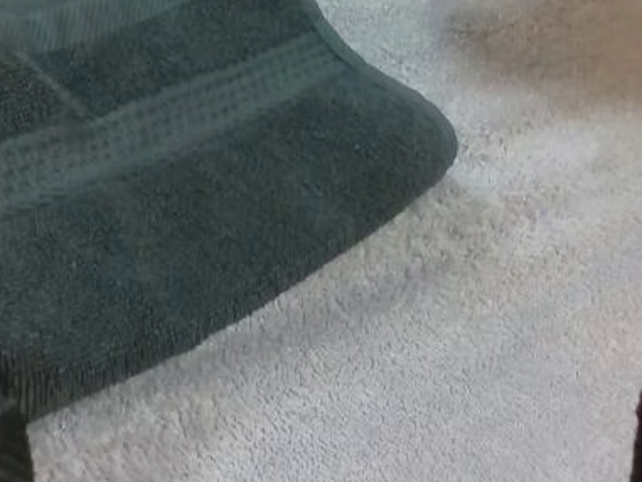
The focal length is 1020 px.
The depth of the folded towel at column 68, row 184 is thirty-five centimetres.
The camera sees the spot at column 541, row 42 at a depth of fifty-four centimetres.
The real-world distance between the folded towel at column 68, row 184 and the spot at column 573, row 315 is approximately twenty-three centimetres.
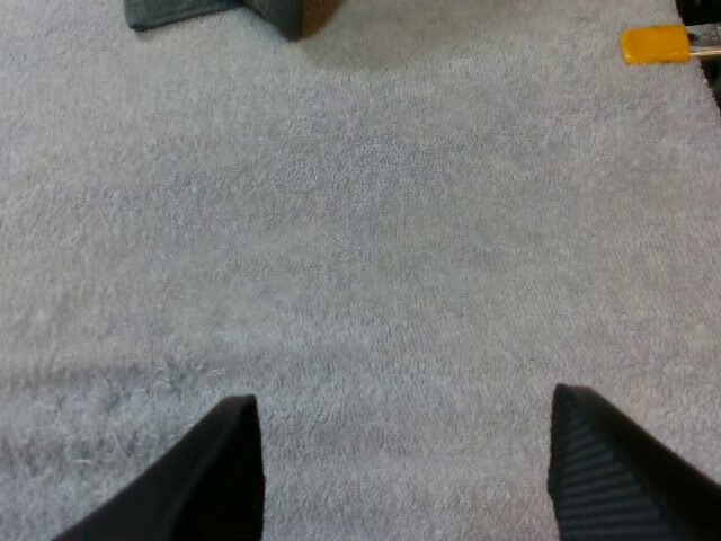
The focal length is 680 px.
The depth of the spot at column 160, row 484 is nine centimetres.
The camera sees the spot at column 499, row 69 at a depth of thirty centimetres.
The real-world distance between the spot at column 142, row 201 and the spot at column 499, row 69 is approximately sixteen centimetres.
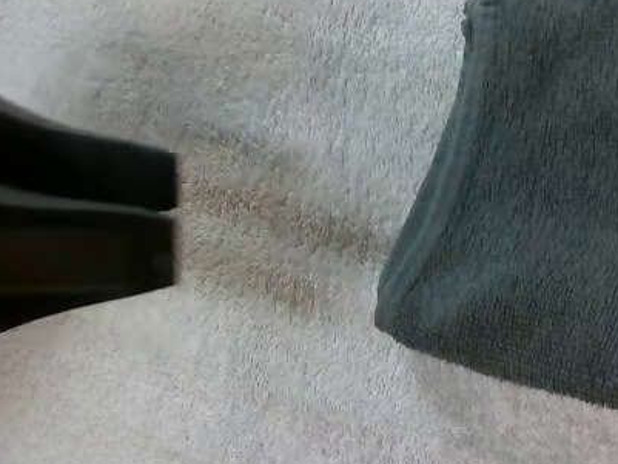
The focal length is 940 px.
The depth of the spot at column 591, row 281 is thirty centimetres.
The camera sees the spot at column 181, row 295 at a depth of forty-five centimetres.
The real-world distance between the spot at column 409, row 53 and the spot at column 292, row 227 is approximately nine centimetres.
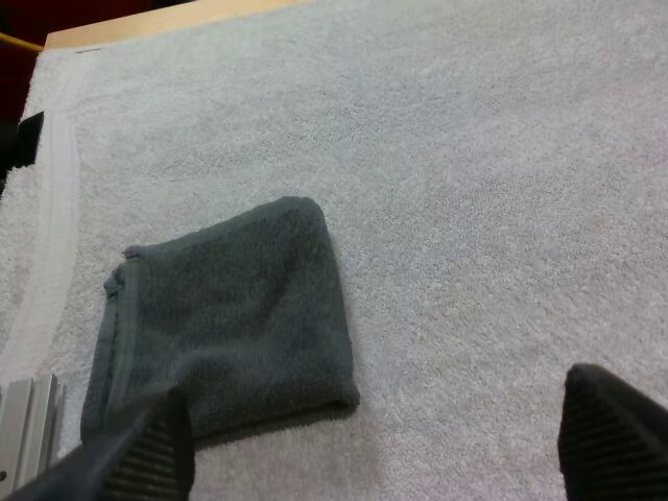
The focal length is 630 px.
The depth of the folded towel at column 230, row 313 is thirty-eight centimetres.
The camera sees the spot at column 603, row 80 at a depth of fifty centimetres.
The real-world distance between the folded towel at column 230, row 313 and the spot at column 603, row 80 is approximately thirty-four centimetres.
